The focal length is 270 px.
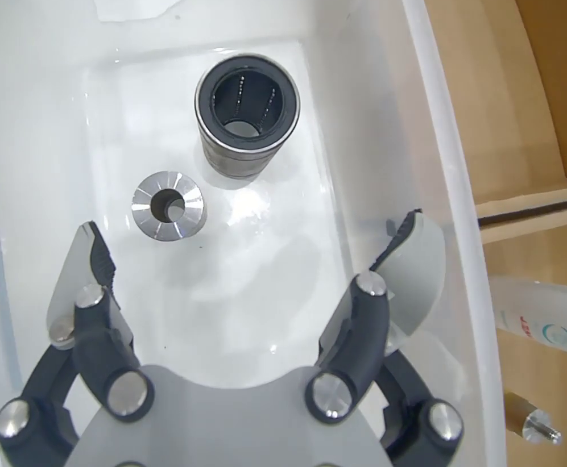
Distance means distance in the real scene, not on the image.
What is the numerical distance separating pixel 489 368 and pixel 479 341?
13 mm

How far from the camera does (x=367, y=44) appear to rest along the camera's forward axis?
0.137 metres

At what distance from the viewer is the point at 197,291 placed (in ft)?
0.616

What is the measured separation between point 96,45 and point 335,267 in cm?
23.0

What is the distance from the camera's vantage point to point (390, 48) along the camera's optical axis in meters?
0.124

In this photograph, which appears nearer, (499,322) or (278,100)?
(278,100)

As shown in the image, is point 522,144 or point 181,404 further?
point 522,144

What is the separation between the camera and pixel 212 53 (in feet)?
0.606

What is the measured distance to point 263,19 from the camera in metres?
0.171

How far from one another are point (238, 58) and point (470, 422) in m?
0.197

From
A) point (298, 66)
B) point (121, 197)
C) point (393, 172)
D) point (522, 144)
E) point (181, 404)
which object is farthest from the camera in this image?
point (522, 144)

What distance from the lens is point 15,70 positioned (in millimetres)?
111

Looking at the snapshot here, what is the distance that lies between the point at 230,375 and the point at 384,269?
15.0 centimetres

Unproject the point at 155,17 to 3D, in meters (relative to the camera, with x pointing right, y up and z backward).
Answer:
(-0.080, 0.136, -0.145)

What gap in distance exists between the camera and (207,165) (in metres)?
0.186

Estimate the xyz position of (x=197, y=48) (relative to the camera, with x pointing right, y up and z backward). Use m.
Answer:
(-0.063, 0.138, -0.180)

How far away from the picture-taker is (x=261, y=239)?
19.6cm
